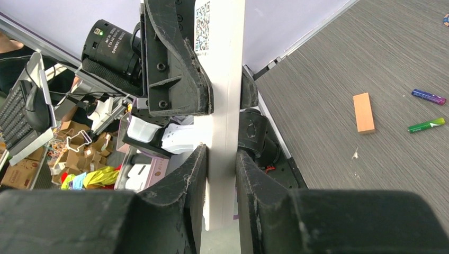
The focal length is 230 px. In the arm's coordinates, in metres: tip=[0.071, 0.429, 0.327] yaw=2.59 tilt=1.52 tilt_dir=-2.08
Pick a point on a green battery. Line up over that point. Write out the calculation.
Green battery: pixel (438, 121)
Spot straight below the gripper: (221, 153)
Error right in the picture ≈ 0.164 m
Error up in the picture ≈ 0.128 m
Picture right, in the arm's axes = (cos(yaw), sin(yaw)) = (cos(2.59), sin(2.59)) = (-0.852, 0.524)
Picture up, in the arm's axes = (-sin(yaw), cos(yaw)) = (-0.524, -0.852)
Move = error right × picture right + error up × picture up = 0.164 × (-0.852, 0.524) + 0.128 × (-0.524, -0.852) = (-0.207, -0.023) m
Goal = tip + move = (0.071, 0.429) + (-0.207, -0.023) = (-0.136, 0.406) m
Distance to move = √((-0.207)² + (-0.023)²) = 0.208 m
Lined up to begin with (within 0.02 m)? 0.208 ≥ 0.02, so no
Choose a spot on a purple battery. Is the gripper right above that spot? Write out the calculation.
Purple battery: pixel (420, 93)
Spot straight below the gripper: (221, 153)
Error right in the picture ≈ 0.165 m
Error up in the picture ≈ 0.182 m
Picture right, in the arm's axes = (cos(yaw), sin(yaw)) = (cos(2.59), sin(2.59)) = (-0.852, 0.524)
Picture up, in the arm's axes = (-sin(yaw), cos(yaw)) = (-0.524, -0.852)
Move = error right × picture right + error up × picture up = 0.165 × (-0.852, 0.524) + 0.182 × (-0.524, -0.852) = (-0.236, -0.069) m
Goal = tip + move = (0.071, 0.429) + (-0.236, -0.069) = (-0.165, 0.360) m
Distance to move = √((-0.236)² + (-0.069)²) = 0.246 m
Lined up (within 0.02 m)? 0.246 ≥ 0.02, so no
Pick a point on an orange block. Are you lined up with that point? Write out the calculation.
Orange block: pixel (362, 104)
Spot straight below the gripper: (221, 153)
Error right in the picture ≈ 0.086 m
Error up in the picture ≈ 0.198 m
Picture right, in the arm's axes = (cos(yaw), sin(yaw)) = (cos(2.59), sin(2.59)) = (-0.852, 0.524)
Picture up, in the arm's axes = (-sin(yaw), cos(yaw)) = (-0.524, -0.852)
Move = error right × picture right + error up × picture up = 0.086 × (-0.852, 0.524) + 0.198 × (-0.524, -0.852) = (-0.177, -0.124) m
Goal = tip + move = (0.071, 0.429) + (-0.177, -0.124) = (-0.106, 0.305) m
Distance to move = √((-0.177)² + (-0.124)²) = 0.216 m
Lined up (within 0.02 m)? 0.216 ≥ 0.02, so no
